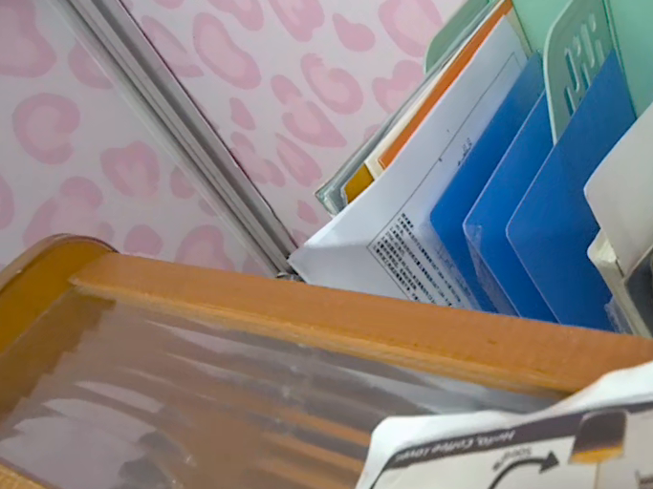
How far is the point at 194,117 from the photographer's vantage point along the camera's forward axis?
75.1cm

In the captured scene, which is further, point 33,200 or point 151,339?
point 33,200

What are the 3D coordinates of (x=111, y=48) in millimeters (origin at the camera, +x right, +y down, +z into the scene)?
(-182, -168, 697)

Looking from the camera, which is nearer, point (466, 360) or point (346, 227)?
point (466, 360)

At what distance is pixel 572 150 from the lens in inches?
13.53

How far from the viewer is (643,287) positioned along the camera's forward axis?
240mm

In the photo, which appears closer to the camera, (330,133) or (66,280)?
(66,280)

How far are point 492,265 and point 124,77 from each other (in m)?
0.50

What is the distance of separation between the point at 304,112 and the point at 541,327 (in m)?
0.50

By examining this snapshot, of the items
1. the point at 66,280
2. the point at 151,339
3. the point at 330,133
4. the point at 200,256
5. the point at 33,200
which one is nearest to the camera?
the point at 151,339

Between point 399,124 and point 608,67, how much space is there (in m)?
0.14

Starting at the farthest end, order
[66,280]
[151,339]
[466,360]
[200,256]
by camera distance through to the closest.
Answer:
1. [200,256]
2. [66,280]
3. [151,339]
4. [466,360]

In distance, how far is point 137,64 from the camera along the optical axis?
713mm

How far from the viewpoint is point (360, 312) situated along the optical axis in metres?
0.21

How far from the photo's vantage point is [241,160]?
77.7 cm

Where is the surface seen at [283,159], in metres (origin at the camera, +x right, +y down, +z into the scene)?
(-0.036, -0.083, 0.726)

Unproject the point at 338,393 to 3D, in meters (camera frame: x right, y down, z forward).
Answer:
(0.005, 0.042, 0.202)

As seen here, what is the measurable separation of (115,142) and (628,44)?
1.719ft

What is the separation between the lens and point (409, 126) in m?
0.35

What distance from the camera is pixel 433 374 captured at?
18.6 cm

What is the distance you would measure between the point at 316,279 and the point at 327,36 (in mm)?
281

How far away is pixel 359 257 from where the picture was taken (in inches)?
13.14

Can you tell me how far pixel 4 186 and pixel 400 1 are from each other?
39.2 cm
